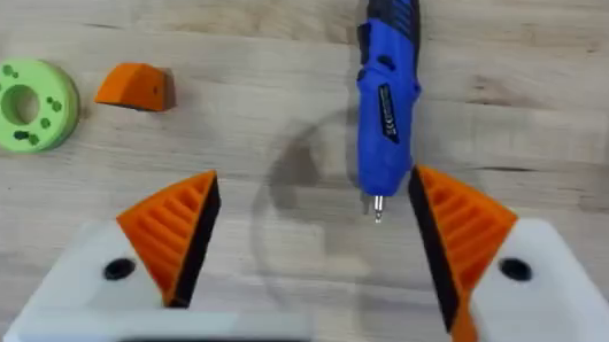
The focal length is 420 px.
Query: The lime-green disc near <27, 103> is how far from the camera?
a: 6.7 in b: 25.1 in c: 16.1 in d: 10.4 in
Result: c: 16.1 in
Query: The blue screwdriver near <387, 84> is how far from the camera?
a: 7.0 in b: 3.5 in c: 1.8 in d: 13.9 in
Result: d: 13.9 in
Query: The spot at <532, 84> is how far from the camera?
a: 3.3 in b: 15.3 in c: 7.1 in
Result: b: 15.3 in
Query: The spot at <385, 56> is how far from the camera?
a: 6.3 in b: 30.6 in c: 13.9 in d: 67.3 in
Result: c: 13.9 in
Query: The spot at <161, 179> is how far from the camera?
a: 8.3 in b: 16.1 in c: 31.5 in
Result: b: 16.1 in
